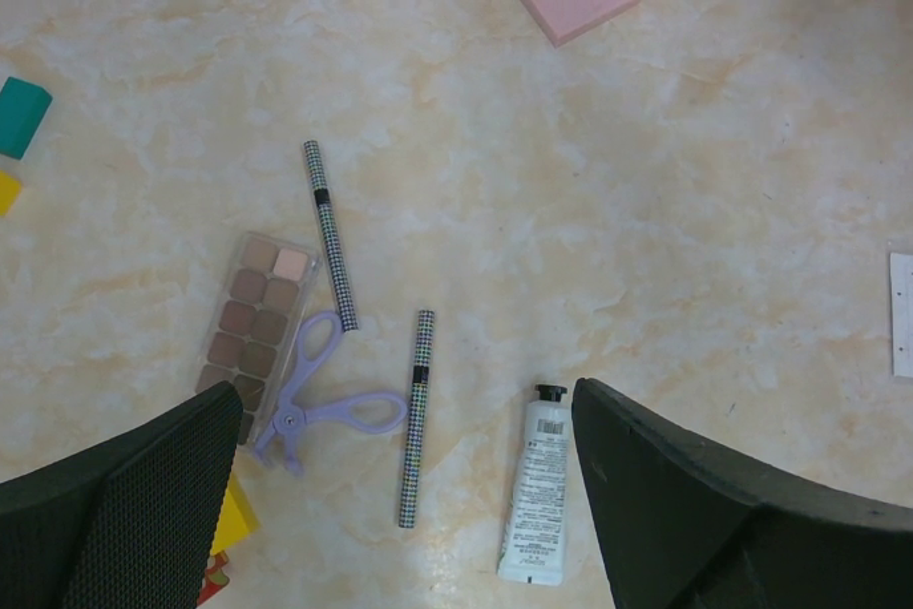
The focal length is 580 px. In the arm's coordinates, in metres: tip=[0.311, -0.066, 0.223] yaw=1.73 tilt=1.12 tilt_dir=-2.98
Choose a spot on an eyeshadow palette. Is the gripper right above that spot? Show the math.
Eyeshadow palette: at (273, 271)
Spot straight below the gripper: (405, 434)
Gap right in the image ≈ -0.084 m
Gap up in the image ≈ 0.101 m
Image right, in the arm's axes = (cos(yaw), sin(yaw)) = (cos(1.73), sin(1.73)) = (-0.159, 0.987)
Image up, in the arm's axes = (-sin(yaw), cos(yaw)) = (-0.987, -0.159)
Move = gap right · image right + gap up · image up = -0.084 · (-0.159, 0.987) + 0.101 · (-0.987, -0.159) = (-0.086, -0.099) m
New position = tip + move = (0.311, -0.066) + (-0.086, -0.099) = (0.225, -0.165) m
Length of the move = √((-0.086)² + (-0.099)²) = 0.131 m
Lined up (within 0.02 m)? 0.131 ≥ 0.02, so no
